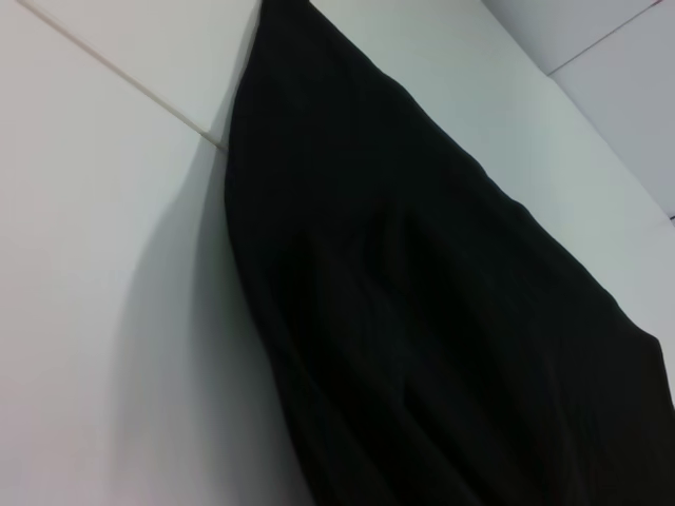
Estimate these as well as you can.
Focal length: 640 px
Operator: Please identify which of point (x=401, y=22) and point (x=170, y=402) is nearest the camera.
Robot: point (x=170, y=402)
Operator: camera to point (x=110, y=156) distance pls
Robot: roughly 24.4 cm
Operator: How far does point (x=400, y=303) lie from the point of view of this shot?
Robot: roughly 33.2 cm
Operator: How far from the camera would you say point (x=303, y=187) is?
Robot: roughly 32.0 cm
